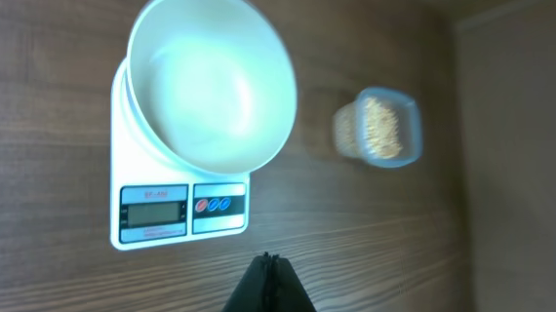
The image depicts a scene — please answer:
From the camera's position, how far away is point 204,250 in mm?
359

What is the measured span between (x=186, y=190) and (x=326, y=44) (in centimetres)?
34.5

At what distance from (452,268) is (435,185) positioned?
20.3 centimetres

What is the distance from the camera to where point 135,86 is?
10.68 inches

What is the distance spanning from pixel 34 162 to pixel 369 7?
1.979 feet

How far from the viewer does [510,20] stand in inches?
30.58

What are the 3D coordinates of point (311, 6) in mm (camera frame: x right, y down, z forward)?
(54, -243, 515)

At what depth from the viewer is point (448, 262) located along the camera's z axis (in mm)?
729

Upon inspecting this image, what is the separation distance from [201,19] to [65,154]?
0.178 metres

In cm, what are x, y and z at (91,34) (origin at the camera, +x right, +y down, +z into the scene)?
(-18.4, -12.0, 30.9)

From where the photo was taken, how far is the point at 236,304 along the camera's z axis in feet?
0.211

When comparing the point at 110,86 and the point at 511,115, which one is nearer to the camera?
the point at 110,86

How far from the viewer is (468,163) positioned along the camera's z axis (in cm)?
82.6

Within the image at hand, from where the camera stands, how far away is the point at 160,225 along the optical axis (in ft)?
1.034

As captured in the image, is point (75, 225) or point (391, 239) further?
point (391, 239)

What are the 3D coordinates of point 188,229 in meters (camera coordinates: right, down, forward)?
(-0.095, 0.078, 0.334)

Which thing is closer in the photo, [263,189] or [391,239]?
[263,189]

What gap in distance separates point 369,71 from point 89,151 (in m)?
0.488

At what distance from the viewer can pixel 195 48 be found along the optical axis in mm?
324

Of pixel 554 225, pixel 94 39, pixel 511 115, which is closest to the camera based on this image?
pixel 94 39

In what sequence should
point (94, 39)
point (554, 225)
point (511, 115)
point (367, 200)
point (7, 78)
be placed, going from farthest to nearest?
point (511, 115), point (554, 225), point (367, 200), point (94, 39), point (7, 78)

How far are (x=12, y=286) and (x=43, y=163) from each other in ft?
0.338

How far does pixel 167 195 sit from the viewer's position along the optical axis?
318 millimetres
